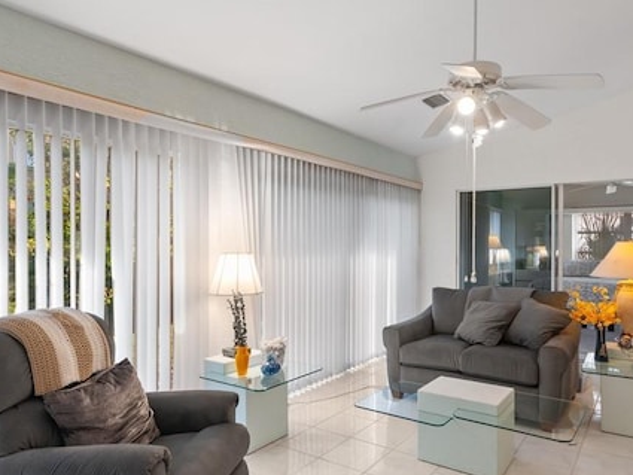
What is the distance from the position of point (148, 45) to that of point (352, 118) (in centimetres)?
202

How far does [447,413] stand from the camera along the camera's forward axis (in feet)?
8.25

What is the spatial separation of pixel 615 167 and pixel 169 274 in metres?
4.52

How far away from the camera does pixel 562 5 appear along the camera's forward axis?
114 inches

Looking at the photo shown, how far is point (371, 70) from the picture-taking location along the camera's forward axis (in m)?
3.56

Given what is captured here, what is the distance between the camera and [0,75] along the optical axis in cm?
248

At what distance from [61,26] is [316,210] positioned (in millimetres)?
2352

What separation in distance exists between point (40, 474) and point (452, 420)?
1.94m

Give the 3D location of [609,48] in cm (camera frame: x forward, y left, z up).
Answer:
(355, -239, 154)

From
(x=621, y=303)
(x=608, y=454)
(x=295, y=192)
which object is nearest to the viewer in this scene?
(x=608, y=454)

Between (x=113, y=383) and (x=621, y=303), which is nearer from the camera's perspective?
(x=113, y=383)

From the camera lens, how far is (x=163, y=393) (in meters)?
2.42

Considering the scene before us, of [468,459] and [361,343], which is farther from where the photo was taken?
[361,343]

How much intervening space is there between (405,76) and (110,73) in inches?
81.6

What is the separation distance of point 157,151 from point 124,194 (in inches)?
15.0

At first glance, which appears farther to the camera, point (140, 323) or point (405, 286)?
point (405, 286)

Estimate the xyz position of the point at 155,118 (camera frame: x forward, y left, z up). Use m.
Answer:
(3.12, 0.99, 0.74)

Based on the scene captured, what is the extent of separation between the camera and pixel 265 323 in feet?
12.8

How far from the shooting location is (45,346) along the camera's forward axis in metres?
2.08

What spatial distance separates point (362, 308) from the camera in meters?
5.06

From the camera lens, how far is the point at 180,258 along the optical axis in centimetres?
334

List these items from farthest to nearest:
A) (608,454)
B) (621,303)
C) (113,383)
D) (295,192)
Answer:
1. (295,192)
2. (621,303)
3. (608,454)
4. (113,383)

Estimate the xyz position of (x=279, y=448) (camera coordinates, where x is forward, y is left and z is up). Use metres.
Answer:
(3.02, 0.24, -1.41)
